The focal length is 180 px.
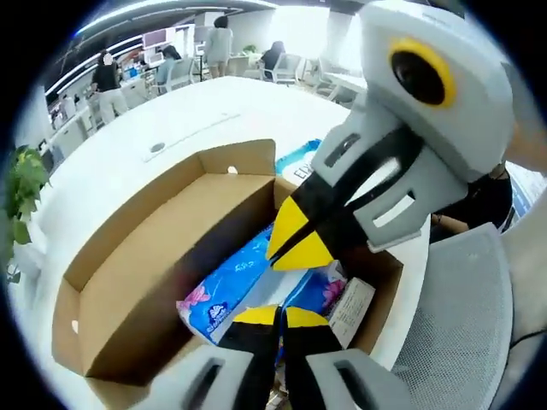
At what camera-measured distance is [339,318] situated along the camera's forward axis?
128 mm

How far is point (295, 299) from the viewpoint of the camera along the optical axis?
12.3cm

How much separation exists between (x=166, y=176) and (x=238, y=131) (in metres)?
0.23

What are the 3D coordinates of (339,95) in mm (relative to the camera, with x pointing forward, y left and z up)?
(1708, -699, 1546)

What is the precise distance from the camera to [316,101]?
601 millimetres

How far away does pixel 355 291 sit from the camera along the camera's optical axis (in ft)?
0.47

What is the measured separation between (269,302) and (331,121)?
549 millimetres

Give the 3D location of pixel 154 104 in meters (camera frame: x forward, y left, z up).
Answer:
(0.492, 0.542, 0.499)

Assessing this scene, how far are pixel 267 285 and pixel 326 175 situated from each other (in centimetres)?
8.5

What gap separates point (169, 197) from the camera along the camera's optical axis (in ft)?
0.74

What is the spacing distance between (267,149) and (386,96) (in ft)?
0.42

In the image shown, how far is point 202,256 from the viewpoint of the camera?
0.13 metres

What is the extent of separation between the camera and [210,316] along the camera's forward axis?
0.10m

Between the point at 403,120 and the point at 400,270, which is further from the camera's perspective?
the point at 400,270

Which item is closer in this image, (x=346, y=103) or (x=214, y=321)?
(x=214, y=321)

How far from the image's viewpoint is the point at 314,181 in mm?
101

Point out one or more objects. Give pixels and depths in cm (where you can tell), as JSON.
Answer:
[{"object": "white leaflet", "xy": [350, 310], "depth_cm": 13.3}, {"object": "grey mesh chair", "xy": [466, 325]}, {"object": "soft blue tissue pack", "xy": [224, 295], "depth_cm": 11.7}, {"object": "brown cardboard shoe box", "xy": [154, 273], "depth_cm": 10.7}]

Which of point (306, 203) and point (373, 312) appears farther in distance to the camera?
point (373, 312)
